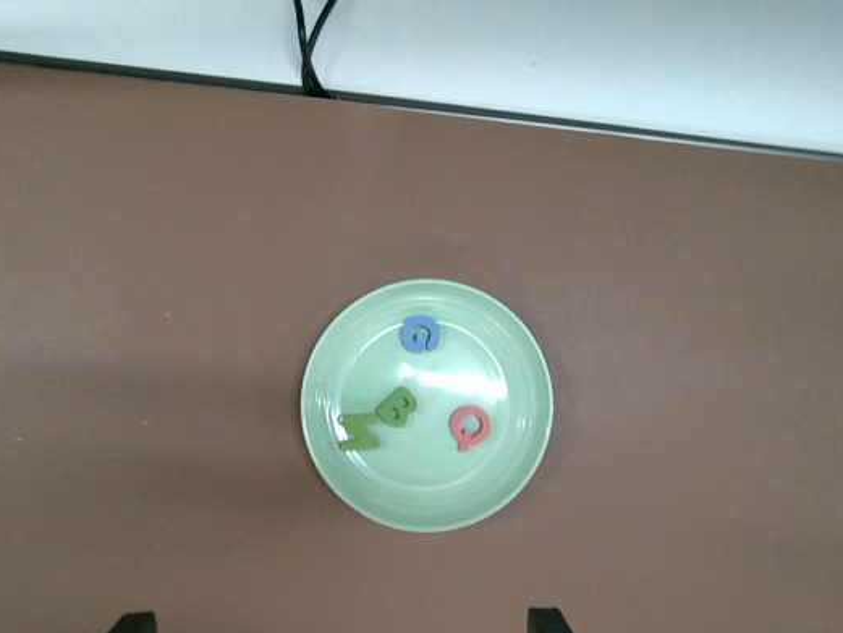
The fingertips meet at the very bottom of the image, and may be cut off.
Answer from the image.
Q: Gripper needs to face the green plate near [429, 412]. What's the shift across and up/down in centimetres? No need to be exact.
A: 5 cm right / 0 cm up.
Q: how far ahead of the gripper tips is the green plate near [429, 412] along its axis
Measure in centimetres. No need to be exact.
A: About 35 cm.
